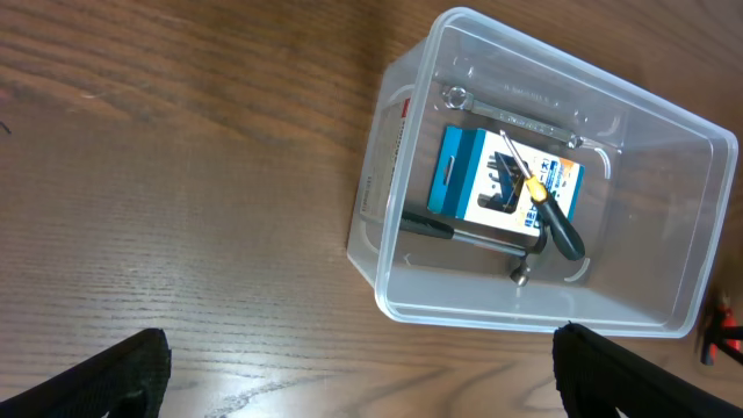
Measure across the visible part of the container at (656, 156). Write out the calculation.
Actual size ≈ 18.5 cm
Opposite edges: (511, 329), (573, 57)
Size in pixels = √((573 − 511)² + (329 − 57)²) = 279 px
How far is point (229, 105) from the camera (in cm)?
26.2
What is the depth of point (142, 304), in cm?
25.7
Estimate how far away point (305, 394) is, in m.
0.310
